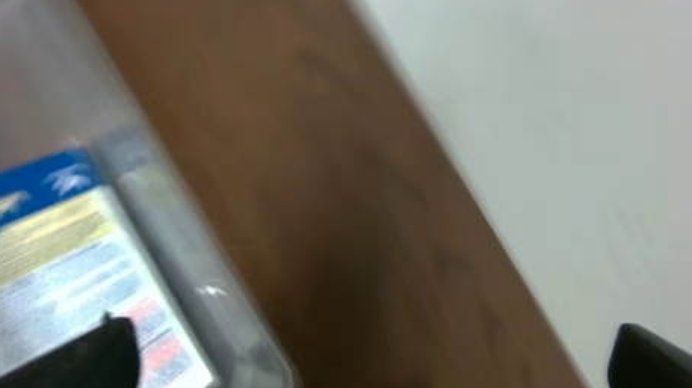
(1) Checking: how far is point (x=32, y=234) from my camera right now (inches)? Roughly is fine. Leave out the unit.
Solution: 11
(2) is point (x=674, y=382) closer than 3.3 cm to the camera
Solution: no
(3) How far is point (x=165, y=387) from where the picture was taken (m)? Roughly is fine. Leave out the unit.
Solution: 0.28
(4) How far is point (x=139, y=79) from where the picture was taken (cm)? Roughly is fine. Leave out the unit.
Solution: 36
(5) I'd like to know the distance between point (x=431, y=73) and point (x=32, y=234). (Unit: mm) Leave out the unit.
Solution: 365
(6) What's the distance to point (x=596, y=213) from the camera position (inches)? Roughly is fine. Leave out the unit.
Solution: 18
